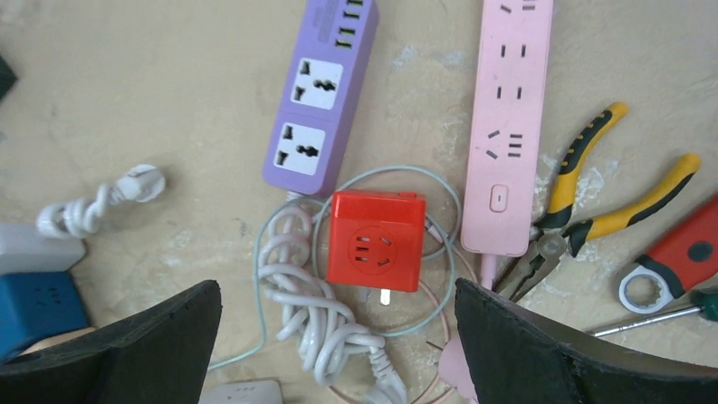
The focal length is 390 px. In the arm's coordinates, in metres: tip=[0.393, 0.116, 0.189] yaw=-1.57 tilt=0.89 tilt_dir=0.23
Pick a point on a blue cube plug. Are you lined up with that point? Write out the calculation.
Blue cube plug: pixel (25, 310)
Where the gripper would land, going straight down: (382, 272)
Offset right in the image ≈ -0.298 m
Offset up in the image ≈ -0.039 m
Image right, in the arm's axes = (cos(yaw), sin(yaw)) = (cos(-1.57), sin(-1.57)) = (0.001, -1.000)
Image up, in the arm's axes = (-sin(yaw), cos(yaw)) = (1.000, 0.001)
Move = offset right * image right + offset up * image up = -0.298 * (0.001, -1.000) + (-0.039) * (1.000, 0.001) = (-0.039, 0.298) m
Goal = tip + move = (0.393, 0.116) + (-0.039, 0.298) = (0.354, 0.414) m
Distance to move = sqrt((-0.039)^2 + 0.298^2) = 0.301 m
Lined up (within 0.02 m)? 0.301 >= 0.02, so no
